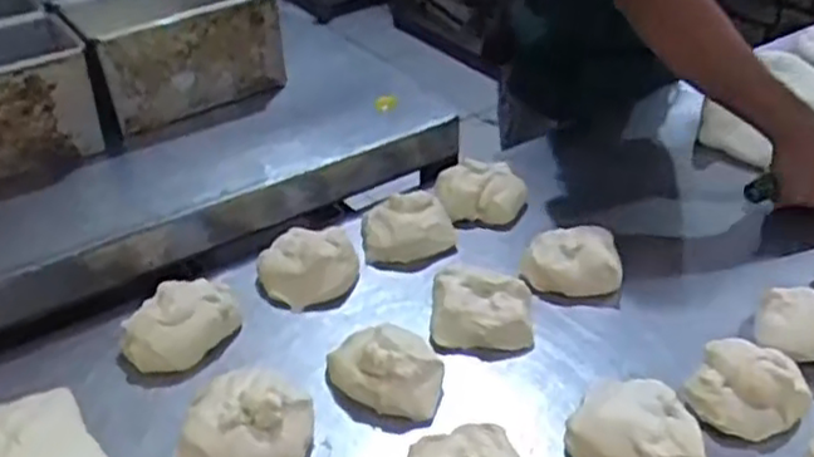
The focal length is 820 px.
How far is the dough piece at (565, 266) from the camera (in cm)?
92.6
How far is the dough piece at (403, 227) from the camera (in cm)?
97.7
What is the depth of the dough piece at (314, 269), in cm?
92.8
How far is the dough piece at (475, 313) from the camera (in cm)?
86.8
